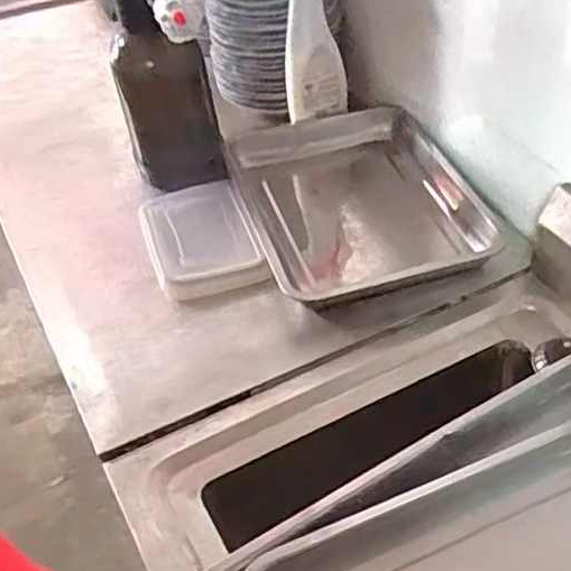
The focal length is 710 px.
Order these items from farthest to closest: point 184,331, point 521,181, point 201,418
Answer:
point 521,181, point 184,331, point 201,418

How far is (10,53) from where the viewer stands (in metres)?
1.46

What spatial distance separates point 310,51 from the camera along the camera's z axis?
3.684 feet

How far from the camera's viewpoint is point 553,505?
0.62 metres

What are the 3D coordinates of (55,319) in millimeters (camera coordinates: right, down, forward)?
(-275, 44, 908)

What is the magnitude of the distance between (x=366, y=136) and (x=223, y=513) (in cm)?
66.8

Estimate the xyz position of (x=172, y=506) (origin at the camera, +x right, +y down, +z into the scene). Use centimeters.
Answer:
(-11.1, 21.7, 69.7)

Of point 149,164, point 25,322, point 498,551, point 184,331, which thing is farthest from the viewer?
point 25,322

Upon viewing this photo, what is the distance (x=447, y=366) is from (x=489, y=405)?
10.8 centimetres

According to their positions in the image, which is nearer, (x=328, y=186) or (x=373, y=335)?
(x=373, y=335)

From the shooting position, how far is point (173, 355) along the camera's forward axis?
825 millimetres

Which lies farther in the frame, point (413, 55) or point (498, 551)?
point (413, 55)

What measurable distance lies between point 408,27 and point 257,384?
2.260ft

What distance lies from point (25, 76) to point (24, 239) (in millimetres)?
481

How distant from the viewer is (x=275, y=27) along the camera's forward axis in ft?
3.62

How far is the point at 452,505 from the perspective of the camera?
62.5 cm

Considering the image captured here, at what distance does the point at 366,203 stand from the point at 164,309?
49.1cm

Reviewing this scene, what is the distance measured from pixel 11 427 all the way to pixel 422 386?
51.89 inches

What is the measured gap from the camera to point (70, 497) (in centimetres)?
160.1

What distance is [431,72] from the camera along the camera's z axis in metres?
1.22

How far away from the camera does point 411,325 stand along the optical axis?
83.6 centimetres

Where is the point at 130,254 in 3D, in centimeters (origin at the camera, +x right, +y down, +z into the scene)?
(-20.1, -3.8, 99.0)
